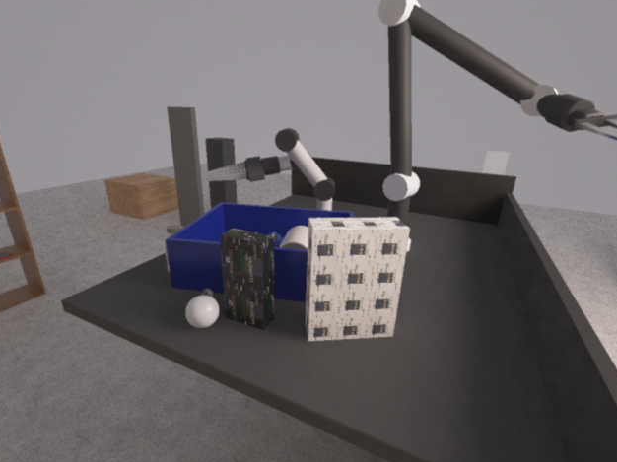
distant one of the box at <354, 277>, the spot at <456, 260>: The spot at <456, 260>.
the bulb at <202, 309> depth from viewpoint: 57 cm.
estimated depth of the spot at <396, 42>: 78 cm.
depth at the spot at <300, 231>: 78 cm.
